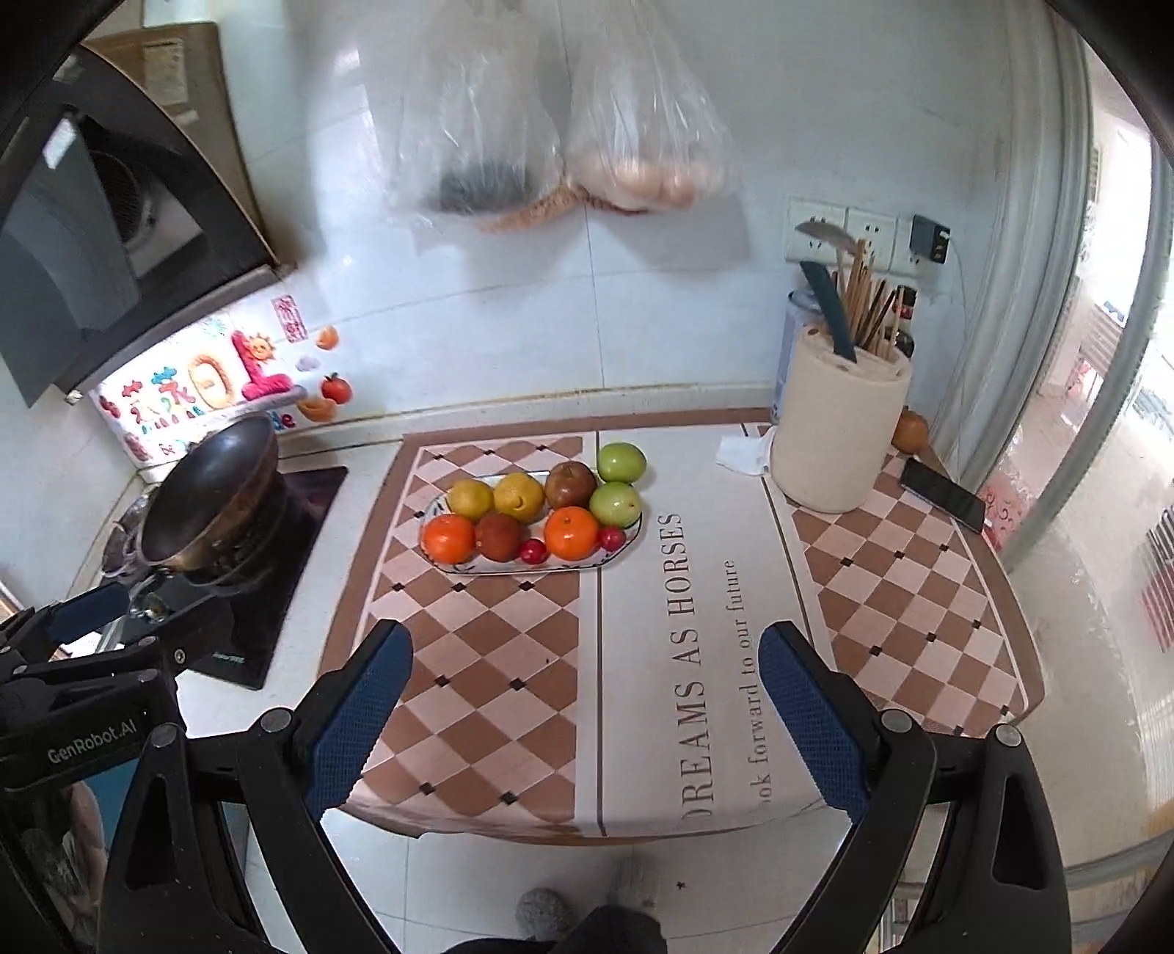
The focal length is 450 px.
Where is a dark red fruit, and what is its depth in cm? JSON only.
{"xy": [499, 535], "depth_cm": 50.0}
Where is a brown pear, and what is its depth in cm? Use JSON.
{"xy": [571, 483], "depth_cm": 53.1}
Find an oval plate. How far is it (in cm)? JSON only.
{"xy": [543, 569], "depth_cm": 51.3}
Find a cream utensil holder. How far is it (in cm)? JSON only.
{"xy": [841, 425], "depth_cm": 44.4}
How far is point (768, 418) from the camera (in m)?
0.67
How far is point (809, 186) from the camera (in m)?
0.43
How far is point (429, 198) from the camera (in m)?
0.36
